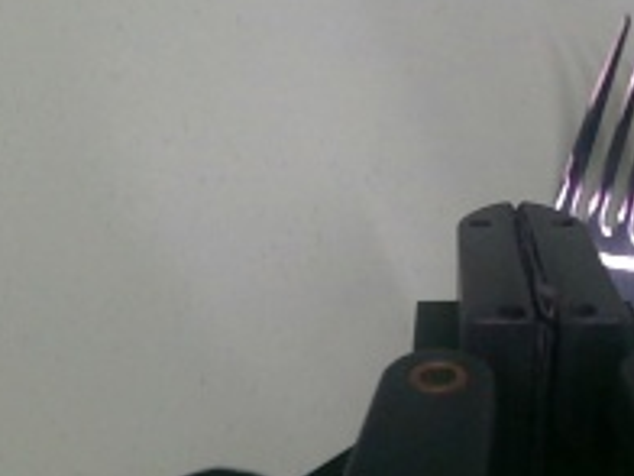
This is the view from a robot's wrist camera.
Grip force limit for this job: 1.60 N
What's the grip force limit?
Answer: 1.60 N
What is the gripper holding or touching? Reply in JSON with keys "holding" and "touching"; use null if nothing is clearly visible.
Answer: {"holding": null, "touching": null}
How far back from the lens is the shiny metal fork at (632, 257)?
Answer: 14.2 cm
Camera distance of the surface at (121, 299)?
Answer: 16.2 cm
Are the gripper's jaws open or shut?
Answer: The jaws look shut, or very nearly so.
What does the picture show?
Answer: A dark gripper with its fingers together is over a plain pale surface, with part of a shiny metal fork at the right edge.
